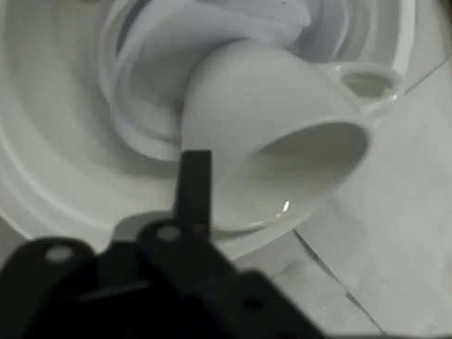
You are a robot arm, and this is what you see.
* **the white mug at (282, 113) depth (from camera):** 19.9 centimetres.
* **the white mug at (282, 113) breadth:** 6.2 centimetres.
